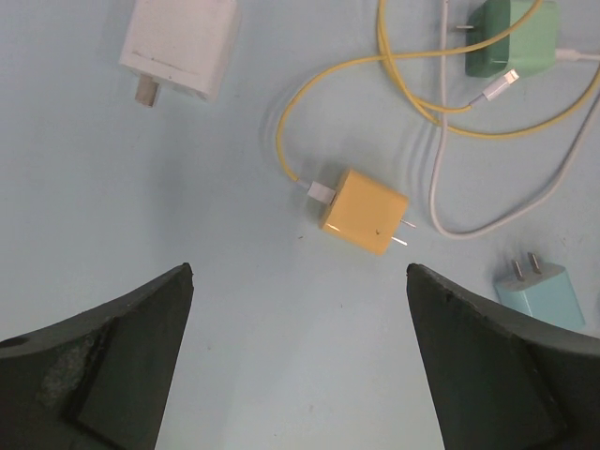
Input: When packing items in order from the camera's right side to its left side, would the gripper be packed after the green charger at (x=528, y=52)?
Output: yes
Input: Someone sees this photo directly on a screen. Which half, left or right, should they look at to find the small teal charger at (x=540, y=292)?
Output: right
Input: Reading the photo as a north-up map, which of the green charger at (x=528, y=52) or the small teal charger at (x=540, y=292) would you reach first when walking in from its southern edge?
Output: the small teal charger
